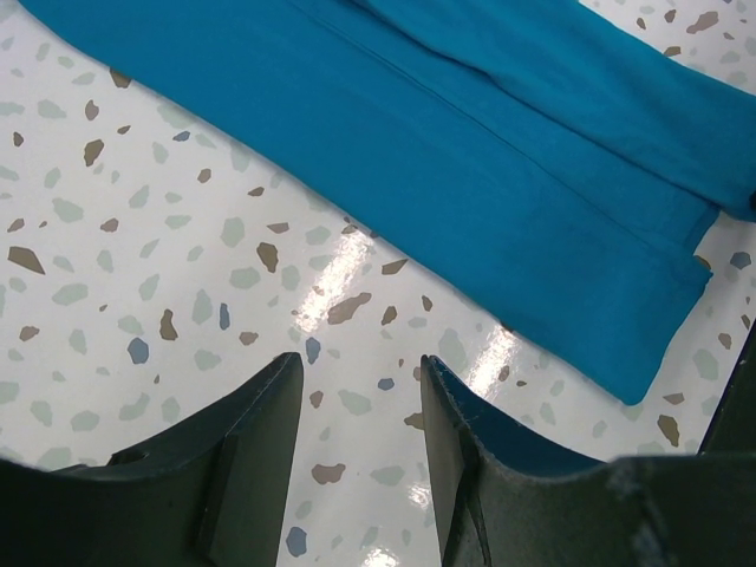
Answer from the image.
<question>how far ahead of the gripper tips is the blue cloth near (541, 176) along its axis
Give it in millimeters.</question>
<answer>Roughly 183mm</answer>
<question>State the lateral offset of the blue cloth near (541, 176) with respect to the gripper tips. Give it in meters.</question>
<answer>0.115m right</answer>
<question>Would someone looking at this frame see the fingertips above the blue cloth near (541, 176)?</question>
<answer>No</answer>
